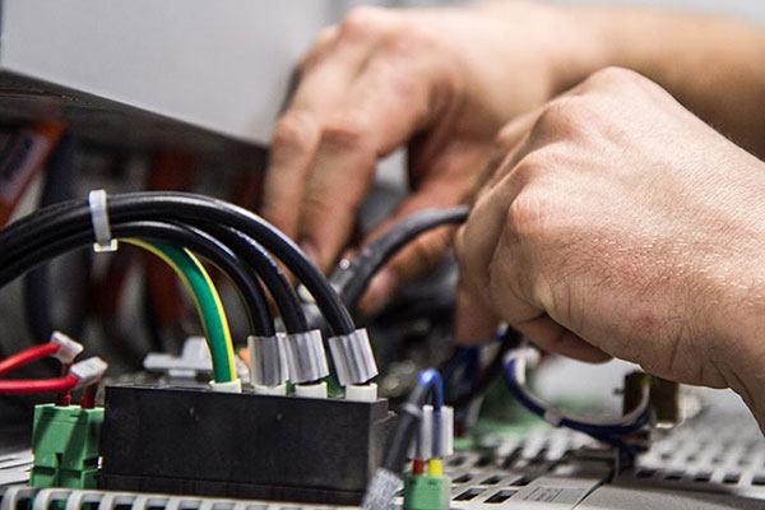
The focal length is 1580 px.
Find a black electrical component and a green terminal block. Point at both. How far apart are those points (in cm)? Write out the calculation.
Black electrical component: pixel (240, 444), depth ≈ 40.4 cm
Green terminal block: pixel (65, 446), depth ≈ 41.2 cm
Offset in the image plane ≈ 4.6 cm
Depth offset = 41.2 - 40.4 = 0.8 cm
Total distance = sqrt(offset in the image plane^2 + depth offset^2) = sqrt(4.6^2 + 0.8^2) = 4.7 cm
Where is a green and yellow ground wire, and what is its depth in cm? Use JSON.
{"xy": [202, 302], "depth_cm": 42.1}
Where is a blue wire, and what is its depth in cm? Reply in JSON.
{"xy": [575, 423], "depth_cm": 51.8}
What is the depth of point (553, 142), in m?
0.506
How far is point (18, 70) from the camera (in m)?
0.417
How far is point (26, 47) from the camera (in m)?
0.419
